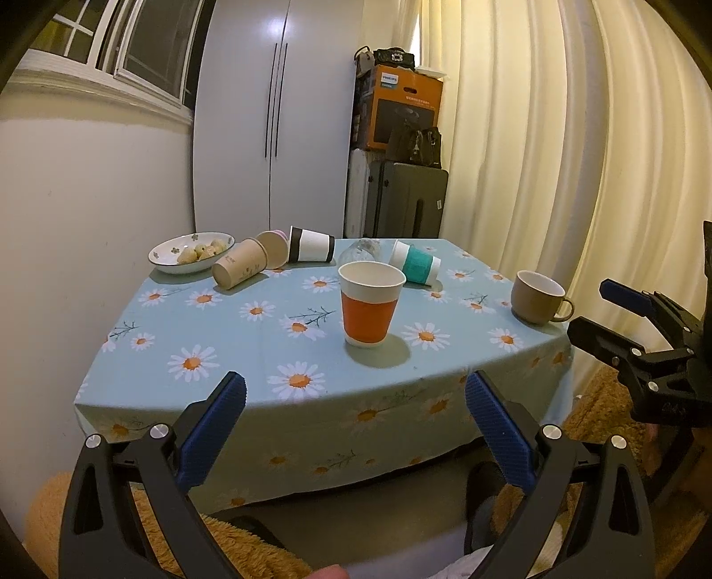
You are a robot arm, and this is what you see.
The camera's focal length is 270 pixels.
1. Depth-wise, the orange-sleeved paper cup at <370, 304> or the brown paper cup at <240, 270>: which comes first?
1) the brown paper cup
2) the orange-sleeved paper cup
2) the orange-sleeved paper cup
2. Tell me how far into the scene the black-banded cup at <310, 244> sits, measured from the camera.
1) 0.36 m
2) 0.53 m
3) 0.78 m
2) 0.53 m
3. Estimate the distance from the camera to the daisy tablecloth at <232, 330>.
1) 0.34 m
2) 0.21 m
3) 0.56 m
4) 0.90 m
1) 0.34 m
4. Between the pink-based cup at <274, 248> and the tan mug at <537, 297>, what's the distance?
1) 1.12 m
2) 0.73 m
3) 1.72 m
4) 0.48 m
4) 0.48 m
5. Compute the depth of the teal-sleeved cup at <415, 263> in camera coordinates.
1) 1.02 m
2) 0.48 m
3) 0.23 m
4) 0.11 m
2) 0.48 m
6. Camera distance of the tan mug at <537, 297>?
1) 0.54 m
2) 0.38 m
3) 0.27 m
4) 0.75 m
2) 0.38 m
